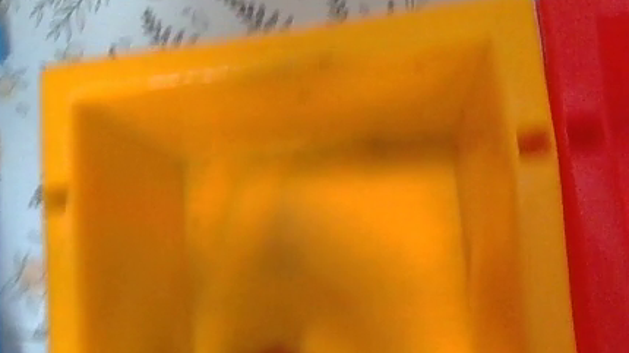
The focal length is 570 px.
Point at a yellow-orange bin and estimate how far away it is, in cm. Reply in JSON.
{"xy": [332, 198], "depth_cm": 20.3}
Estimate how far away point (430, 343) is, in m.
0.192
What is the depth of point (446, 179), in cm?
19.5
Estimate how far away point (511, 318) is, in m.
0.130
